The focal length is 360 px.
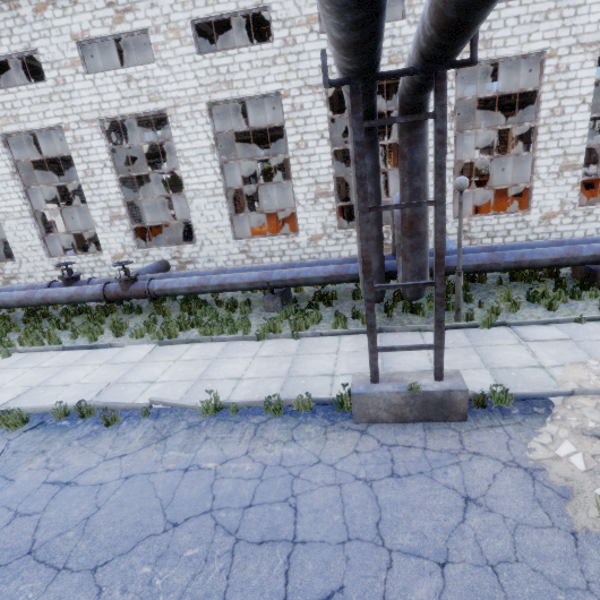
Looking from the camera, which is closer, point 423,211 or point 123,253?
point 423,211

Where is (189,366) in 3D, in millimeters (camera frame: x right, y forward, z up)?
(-2572, 8672, -1589)

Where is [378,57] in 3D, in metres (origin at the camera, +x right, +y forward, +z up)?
(0.90, 4.20, 2.72)

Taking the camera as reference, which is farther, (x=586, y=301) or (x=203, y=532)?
(x=586, y=301)

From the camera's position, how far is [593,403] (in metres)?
5.21

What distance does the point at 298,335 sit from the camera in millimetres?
9243

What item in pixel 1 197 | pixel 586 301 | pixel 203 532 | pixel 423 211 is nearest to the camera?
pixel 203 532

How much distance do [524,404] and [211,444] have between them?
5.09 meters

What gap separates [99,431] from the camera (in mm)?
6580

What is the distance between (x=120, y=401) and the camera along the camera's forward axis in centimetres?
753

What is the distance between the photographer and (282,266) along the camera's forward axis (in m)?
12.3

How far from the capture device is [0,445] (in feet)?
21.6

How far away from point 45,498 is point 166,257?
12564 mm

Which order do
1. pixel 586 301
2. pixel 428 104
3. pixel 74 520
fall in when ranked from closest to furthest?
pixel 74 520 < pixel 428 104 < pixel 586 301

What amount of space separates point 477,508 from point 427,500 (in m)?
0.55

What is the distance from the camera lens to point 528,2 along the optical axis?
458 inches

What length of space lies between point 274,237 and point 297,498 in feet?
40.0

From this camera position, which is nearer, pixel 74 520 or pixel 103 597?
pixel 103 597

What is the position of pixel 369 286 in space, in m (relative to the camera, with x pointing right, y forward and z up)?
(1.02, 5.21, 0.18)

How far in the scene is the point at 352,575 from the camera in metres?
3.44

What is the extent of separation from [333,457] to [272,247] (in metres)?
11.6

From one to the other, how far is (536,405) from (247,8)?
1501cm

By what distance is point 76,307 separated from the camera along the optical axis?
560 inches
